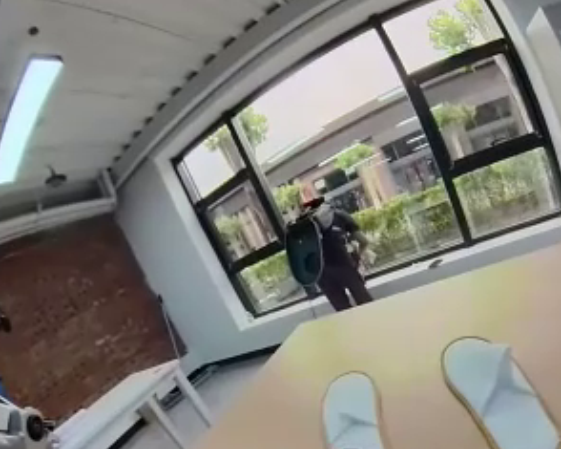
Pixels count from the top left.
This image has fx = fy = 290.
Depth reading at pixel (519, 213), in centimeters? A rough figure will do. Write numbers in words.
One hundred ninety-three centimetres.

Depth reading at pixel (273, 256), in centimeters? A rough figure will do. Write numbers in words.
Three hundred twelve centimetres.

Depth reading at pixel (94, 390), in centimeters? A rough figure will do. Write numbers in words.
Two hundred fifty-six centimetres.

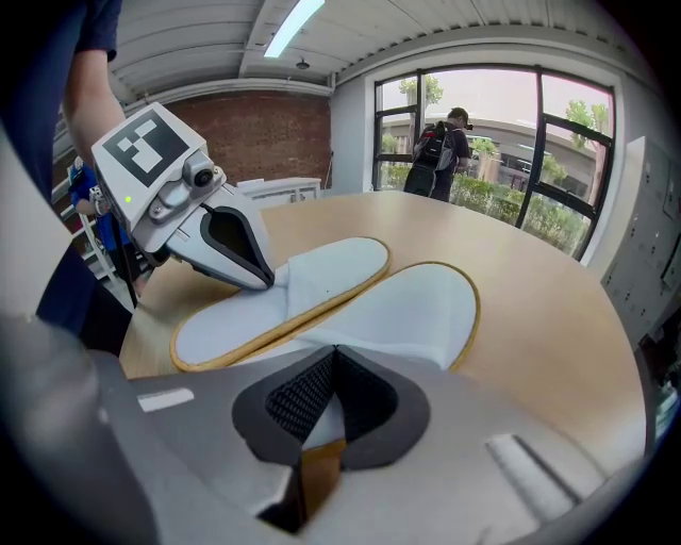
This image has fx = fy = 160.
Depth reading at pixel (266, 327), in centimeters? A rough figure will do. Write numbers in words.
Twelve centimetres.

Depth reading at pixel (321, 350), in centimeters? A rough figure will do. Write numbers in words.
Ten centimetres.

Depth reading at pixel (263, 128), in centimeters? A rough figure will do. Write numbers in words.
Two hundred twenty centimetres.

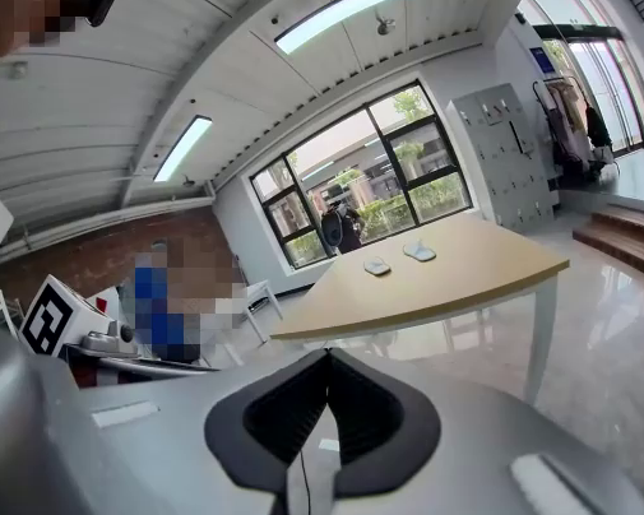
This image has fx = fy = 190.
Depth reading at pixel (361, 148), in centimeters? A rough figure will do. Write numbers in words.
Two hundred seventy-five centimetres.

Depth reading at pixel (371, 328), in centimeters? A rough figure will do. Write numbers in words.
Fifty-two centimetres.

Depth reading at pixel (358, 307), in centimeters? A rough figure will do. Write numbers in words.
Sixty-one centimetres.

